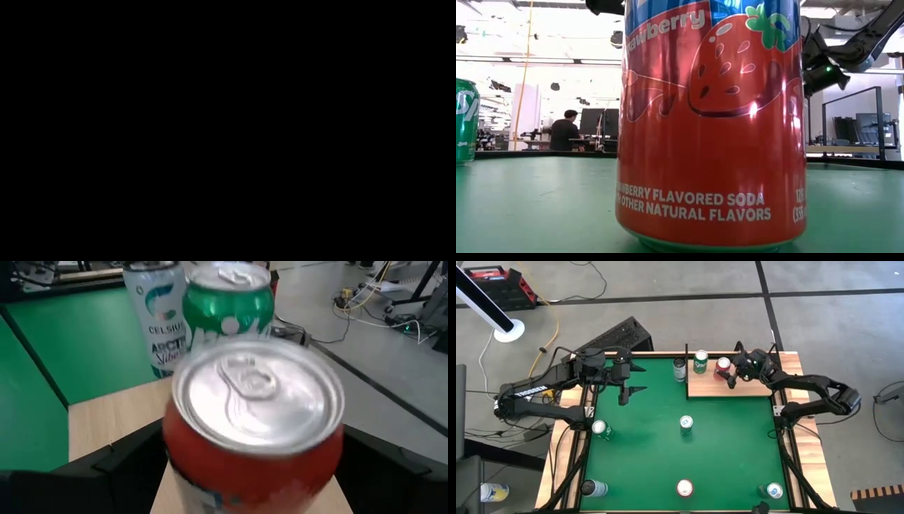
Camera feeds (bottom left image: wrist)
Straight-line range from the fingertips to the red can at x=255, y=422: 4.1 centimeters.
